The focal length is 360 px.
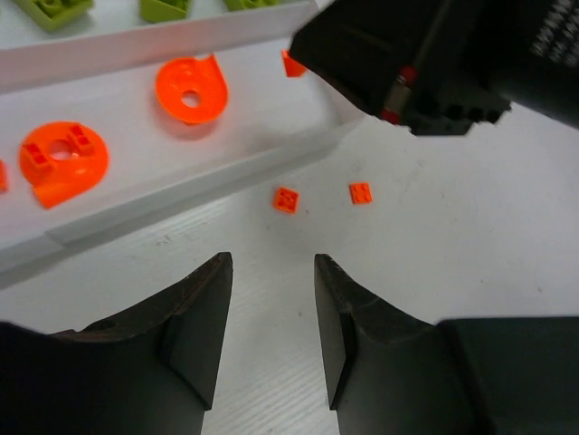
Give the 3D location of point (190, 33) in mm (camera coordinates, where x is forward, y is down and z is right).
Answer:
(239, -128, -69)

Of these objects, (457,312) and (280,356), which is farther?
(457,312)

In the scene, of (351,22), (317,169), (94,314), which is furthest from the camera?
(317,169)

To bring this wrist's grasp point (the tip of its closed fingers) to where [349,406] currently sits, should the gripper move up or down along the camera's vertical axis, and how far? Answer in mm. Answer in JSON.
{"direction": "down", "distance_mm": 24}

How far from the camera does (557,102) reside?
0.340ft

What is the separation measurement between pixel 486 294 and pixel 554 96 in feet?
0.81

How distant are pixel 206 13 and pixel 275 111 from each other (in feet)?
0.30

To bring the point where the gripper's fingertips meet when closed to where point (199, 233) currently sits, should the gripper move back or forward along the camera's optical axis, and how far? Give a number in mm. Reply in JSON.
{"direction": "forward", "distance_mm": 85}

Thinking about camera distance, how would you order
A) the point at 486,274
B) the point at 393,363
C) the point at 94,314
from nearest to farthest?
the point at 393,363 < the point at 94,314 < the point at 486,274

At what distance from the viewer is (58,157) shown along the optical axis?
0.21m

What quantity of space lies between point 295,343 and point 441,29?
198 millimetres

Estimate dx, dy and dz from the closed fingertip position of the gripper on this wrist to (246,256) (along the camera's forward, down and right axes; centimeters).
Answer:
(9.3, 0.7, -2.5)

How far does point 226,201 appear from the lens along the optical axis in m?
0.24

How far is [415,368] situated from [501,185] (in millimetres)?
359

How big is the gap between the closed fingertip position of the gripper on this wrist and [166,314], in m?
0.07

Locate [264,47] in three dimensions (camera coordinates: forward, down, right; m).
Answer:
(0.281, -0.140, -0.021)

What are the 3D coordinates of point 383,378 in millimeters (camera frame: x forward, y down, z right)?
(53, 24, 14)

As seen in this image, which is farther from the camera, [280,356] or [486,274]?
[486,274]

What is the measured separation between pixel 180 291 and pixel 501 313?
1.008 ft

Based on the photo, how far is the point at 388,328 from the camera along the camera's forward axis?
0.07 metres

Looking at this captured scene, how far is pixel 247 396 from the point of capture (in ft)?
0.73

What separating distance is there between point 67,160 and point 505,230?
1.179ft

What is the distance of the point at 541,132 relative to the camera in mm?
386

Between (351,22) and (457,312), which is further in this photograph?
(457,312)

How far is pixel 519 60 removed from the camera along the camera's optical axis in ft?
0.35

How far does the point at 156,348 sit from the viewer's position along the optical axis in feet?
0.21

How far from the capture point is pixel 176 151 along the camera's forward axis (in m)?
0.24
